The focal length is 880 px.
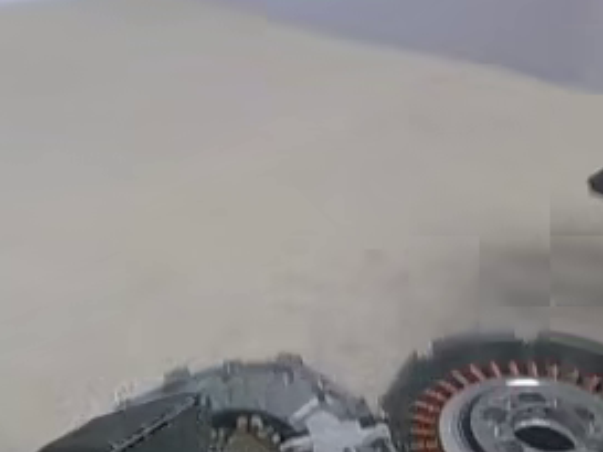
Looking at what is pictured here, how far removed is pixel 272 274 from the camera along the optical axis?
0.349m

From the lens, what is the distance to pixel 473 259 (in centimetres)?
36.3

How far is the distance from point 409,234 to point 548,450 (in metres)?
0.178

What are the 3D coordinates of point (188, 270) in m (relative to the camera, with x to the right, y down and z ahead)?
(-0.043, 0.018, 0.352)

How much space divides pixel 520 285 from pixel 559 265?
0.029 meters

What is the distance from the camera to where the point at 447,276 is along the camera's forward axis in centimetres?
34.8

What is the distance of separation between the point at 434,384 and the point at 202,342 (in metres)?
0.094

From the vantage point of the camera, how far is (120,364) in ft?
0.947

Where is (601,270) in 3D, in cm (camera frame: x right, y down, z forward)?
(12.7, 1.8, 35.6)

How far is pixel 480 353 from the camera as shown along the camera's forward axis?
0.817 ft

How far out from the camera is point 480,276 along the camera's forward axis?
34.8 cm

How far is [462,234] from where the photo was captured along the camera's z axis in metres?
0.384

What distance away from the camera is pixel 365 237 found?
1.247 feet

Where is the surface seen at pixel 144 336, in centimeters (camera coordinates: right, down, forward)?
(-5.3, 3.9, 30.7)

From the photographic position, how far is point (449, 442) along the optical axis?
21.7cm
